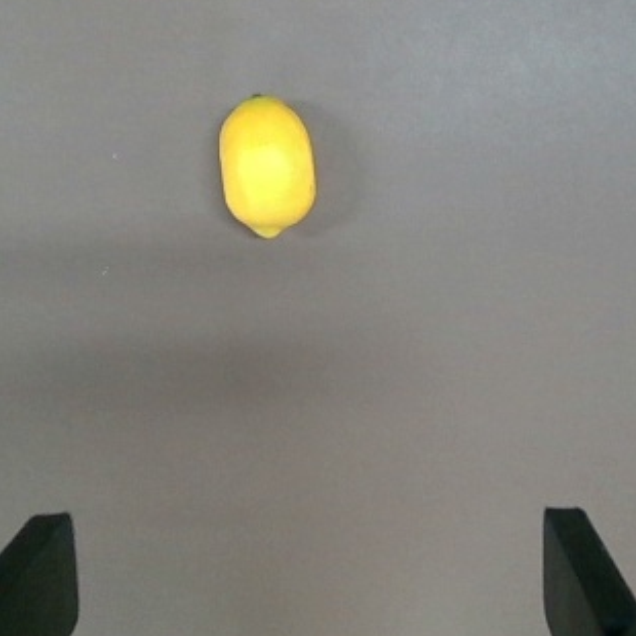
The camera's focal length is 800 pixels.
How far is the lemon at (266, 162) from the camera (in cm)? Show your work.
Physical span: about 9.1 cm
Edge pixels: (259, 95), (275, 235)
Apparent span = sqrt((275 - 259)^2 + (235 - 95)^2) = 141 px
Distance from the camera = focal length * physical span / apparent span = 800 * 9.1 / 141 = 51.6 cm
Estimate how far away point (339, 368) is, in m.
0.57
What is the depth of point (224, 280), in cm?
56.3
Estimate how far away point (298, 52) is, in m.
0.54
